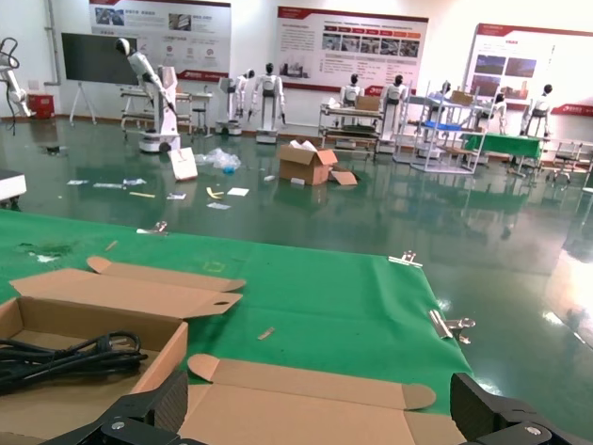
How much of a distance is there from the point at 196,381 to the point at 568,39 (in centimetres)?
718.2

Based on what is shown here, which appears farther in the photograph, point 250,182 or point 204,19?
point 204,19

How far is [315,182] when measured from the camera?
439.4cm

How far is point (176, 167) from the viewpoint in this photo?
4032 mm

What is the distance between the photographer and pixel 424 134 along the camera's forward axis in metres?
5.97

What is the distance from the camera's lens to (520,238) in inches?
128.95

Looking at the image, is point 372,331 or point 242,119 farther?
point 242,119

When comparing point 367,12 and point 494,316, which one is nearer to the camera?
point 494,316

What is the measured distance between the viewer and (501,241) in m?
3.16

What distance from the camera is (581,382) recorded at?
5.178ft

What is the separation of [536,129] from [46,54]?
805.9 cm

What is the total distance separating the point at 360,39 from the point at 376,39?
25.3 cm

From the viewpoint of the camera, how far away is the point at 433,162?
5.79 meters

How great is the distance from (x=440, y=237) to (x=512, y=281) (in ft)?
2.54

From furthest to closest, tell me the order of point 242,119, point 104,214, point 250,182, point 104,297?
point 242,119 → point 250,182 → point 104,214 → point 104,297

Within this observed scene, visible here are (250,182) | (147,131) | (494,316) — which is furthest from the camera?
(147,131)

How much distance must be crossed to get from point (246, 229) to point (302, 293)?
7.929 ft

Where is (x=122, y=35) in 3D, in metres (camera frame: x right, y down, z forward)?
(-2.864, -3.091, 6.041)

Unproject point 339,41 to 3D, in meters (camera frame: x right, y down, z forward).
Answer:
(0.688, -2.900, 5.896)

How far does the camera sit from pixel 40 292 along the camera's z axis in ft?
1.68

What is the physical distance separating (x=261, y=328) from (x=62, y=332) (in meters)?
0.27

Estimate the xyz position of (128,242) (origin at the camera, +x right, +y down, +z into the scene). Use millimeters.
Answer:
(-363, 43, 794)

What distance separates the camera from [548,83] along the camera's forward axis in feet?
18.51
